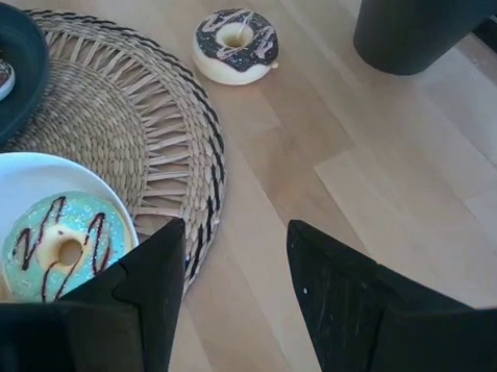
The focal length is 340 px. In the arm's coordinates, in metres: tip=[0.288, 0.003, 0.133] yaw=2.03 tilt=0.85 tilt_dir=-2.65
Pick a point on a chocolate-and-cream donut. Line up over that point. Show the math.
Chocolate-and-cream donut: pixel (234, 53)
Where the gripper would land: (230, 305)
Gap right in the picture ≈ 0.009 m
Gap up in the picture ≈ 0.206 m
Picture right, in the arm's axes = (cos(yaw), sin(yaw)) = (cos(2.03), sin(2.03)) = (-0.443, 0.896)
Picture up, in the arm's axes = (-sin(yaw), cos(yaw)) = (-0.896, -0.443)
Move = gap right × picture right + gap up × picture up = 0.009 × (-0.443, 0.896) + 0.206 × (-0.896, -0.443) = (-0.189, -0.083) m
Target = tip + move = (0.288, 0.003) + (-0.189, -0.083) = (0.099, -0.080) m
Distance to move = √((-0.189)² + (-0.083)²) = 0.206 m
Lined up already (within 0.02 m)? 0.206 ≥ 0.02, so no
